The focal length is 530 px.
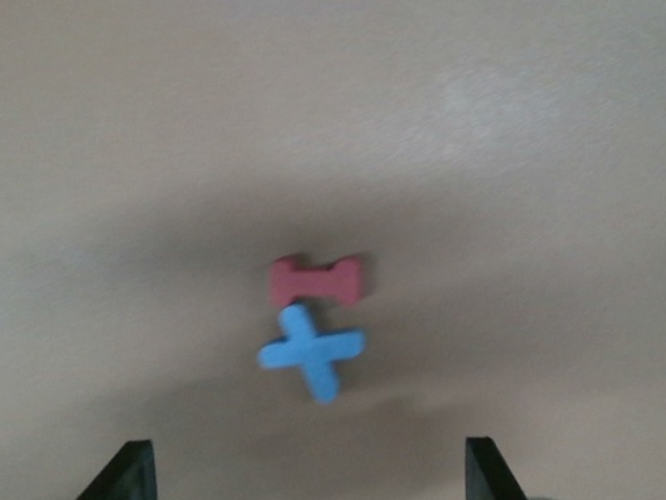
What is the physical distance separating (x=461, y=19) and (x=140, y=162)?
12.5cm

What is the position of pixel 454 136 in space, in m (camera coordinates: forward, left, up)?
(0.185, -0.043, 0.040)

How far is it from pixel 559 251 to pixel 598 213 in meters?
0.019

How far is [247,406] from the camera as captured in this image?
0.674 feet

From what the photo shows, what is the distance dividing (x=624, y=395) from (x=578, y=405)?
1.7 centimetres

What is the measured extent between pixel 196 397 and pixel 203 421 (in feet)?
0.034

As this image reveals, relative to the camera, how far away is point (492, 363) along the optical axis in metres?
0.195

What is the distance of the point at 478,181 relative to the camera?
0.186 metres

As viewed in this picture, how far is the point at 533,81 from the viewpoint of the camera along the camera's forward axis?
0.180m

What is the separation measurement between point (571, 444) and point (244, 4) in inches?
8.00

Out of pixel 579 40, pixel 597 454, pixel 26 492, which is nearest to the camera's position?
pixel 579 40

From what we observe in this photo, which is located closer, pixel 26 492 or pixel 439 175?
pixel 439 175

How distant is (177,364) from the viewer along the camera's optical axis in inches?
8.07

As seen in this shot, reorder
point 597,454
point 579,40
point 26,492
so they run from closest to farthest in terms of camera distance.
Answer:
point 579,40 < point 597,454 < point 26,492

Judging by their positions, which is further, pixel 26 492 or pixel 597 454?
pixel 26 492

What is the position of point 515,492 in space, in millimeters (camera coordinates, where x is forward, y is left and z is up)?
(115, -41, -54)

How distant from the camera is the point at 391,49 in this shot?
18.3 cm

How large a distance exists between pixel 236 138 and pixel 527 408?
0.487ft

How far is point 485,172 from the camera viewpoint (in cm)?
18.5

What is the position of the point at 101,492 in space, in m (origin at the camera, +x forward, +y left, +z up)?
(0.121, 0.053, -0.056)

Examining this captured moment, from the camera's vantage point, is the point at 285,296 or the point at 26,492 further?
the point at 26,492

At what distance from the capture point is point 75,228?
0.656ft

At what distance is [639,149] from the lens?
0.180m
